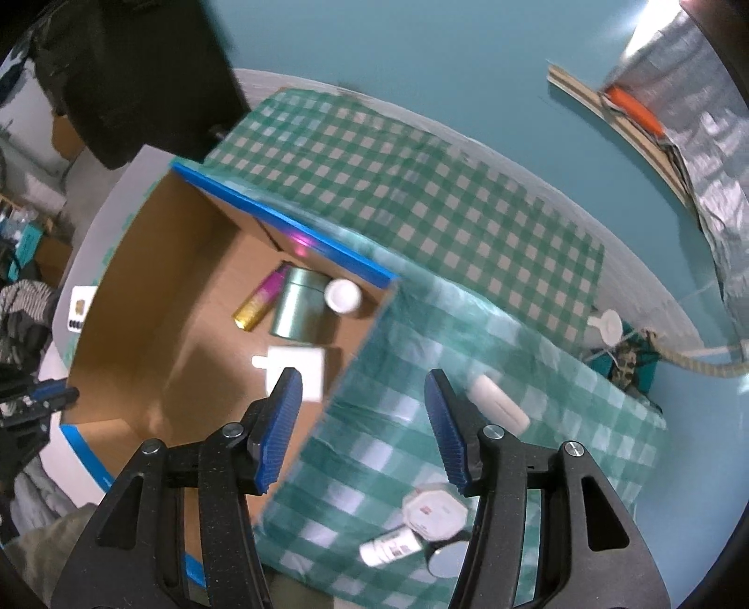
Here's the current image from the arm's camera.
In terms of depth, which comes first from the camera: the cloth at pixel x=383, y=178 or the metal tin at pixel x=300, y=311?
The metal tin.

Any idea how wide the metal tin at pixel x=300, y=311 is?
42 millimetres.

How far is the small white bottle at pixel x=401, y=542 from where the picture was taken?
204 millimetres.

